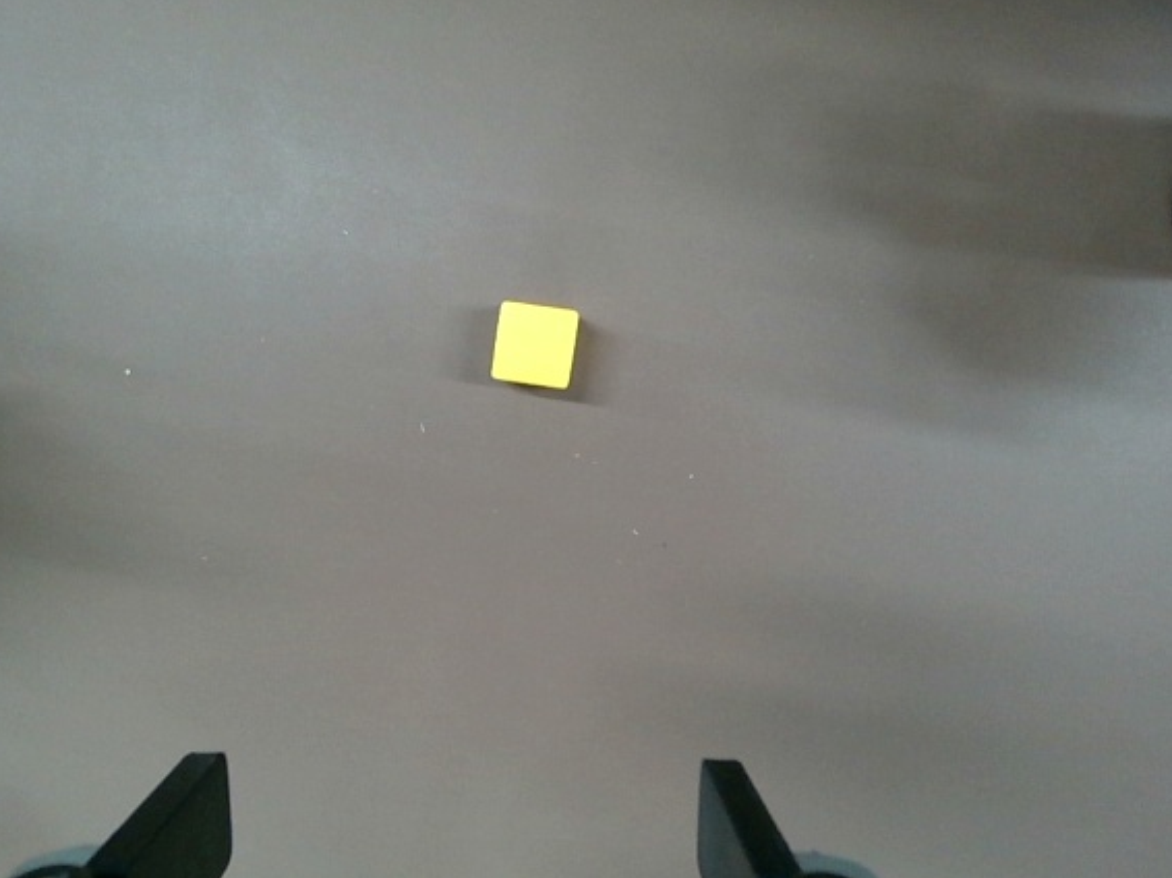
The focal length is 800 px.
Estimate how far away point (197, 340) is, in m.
0.57
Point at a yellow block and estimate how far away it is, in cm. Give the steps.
Position in the image: (535, 334)
Endpoints: (495, 339), (575, 350)
Span in pixels = √((575 - 495)² + (350 - 339)²) = 81 px
True span ≈ 5.2 cm
Depth = focal length · true span / span in pixels = 800 · 5.2 / 81 = 51.4 cm
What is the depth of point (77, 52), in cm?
54.2
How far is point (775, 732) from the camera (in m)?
0.58
